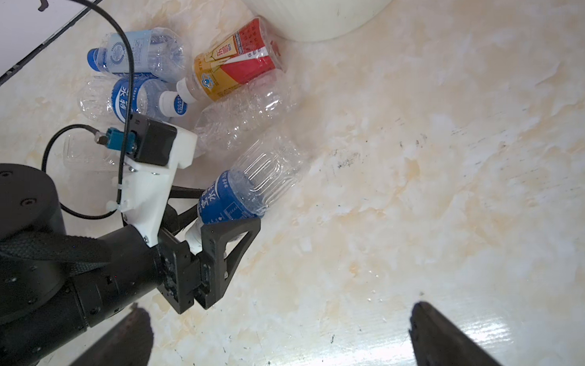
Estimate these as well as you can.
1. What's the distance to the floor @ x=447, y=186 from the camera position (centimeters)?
Estimated at 26.6 centimeters.
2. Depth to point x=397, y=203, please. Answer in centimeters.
It's roughly 27.9 centimeters from the lens.
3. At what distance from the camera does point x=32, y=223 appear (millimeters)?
133 millimeters or so.
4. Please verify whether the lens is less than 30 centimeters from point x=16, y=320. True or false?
True
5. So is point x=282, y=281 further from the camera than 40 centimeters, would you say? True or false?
False
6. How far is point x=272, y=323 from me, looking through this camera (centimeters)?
I'd say 31.7 centimeters.
